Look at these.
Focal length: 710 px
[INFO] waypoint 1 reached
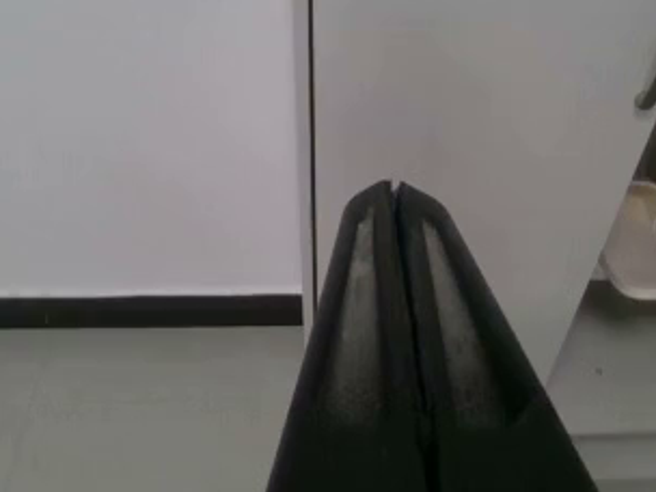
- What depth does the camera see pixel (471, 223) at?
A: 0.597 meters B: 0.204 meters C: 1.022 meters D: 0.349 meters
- A
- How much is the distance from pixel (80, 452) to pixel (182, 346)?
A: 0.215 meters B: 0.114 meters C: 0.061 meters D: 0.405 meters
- A
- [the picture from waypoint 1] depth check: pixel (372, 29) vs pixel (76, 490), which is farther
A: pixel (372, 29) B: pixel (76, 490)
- B
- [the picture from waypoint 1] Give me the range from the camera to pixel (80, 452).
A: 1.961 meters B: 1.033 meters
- B
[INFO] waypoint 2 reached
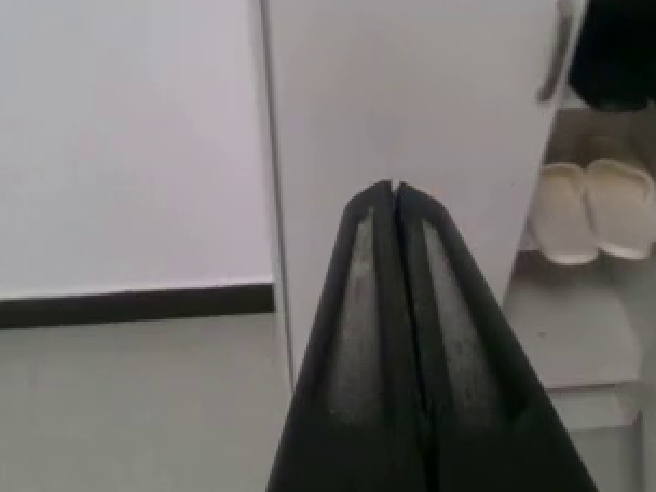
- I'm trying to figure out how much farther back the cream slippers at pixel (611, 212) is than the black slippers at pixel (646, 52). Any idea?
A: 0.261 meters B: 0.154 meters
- B
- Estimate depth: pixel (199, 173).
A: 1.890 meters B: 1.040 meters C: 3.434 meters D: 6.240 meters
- B
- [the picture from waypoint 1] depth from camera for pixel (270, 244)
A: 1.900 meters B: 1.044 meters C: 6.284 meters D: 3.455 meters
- B
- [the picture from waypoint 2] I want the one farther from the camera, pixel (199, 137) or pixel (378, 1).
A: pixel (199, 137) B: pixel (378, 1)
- A
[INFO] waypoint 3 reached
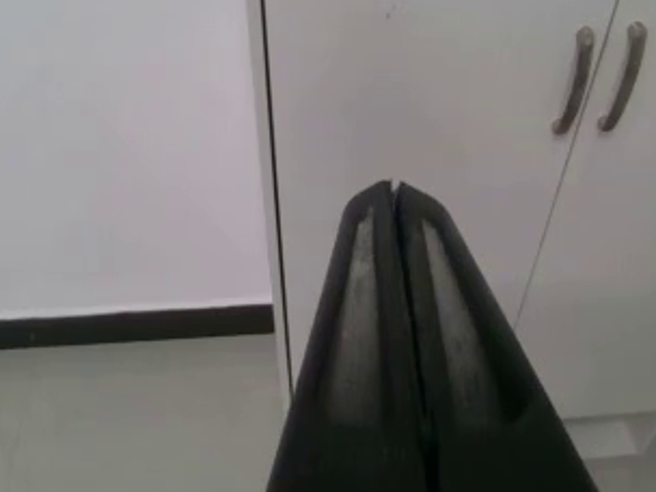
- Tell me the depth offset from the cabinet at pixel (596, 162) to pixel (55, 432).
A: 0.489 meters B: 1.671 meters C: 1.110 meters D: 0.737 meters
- A
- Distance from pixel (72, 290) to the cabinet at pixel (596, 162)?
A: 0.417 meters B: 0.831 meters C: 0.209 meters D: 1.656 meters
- B
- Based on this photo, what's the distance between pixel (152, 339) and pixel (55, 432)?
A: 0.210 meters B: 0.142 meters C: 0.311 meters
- A
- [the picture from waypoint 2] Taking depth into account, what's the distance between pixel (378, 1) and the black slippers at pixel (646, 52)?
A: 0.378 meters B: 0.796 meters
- A
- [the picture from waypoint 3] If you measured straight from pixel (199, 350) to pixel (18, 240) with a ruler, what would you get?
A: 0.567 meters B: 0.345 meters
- B
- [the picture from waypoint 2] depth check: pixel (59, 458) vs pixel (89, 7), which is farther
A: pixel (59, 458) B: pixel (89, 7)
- A
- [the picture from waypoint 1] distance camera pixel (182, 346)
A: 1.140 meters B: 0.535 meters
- A
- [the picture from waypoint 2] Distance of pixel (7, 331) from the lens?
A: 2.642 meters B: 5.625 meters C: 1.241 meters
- C
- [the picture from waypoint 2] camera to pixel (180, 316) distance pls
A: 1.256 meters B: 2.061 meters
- A
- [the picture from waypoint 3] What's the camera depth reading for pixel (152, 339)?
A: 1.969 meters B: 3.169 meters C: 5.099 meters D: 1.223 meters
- D
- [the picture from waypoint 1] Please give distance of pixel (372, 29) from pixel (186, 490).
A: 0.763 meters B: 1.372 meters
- A
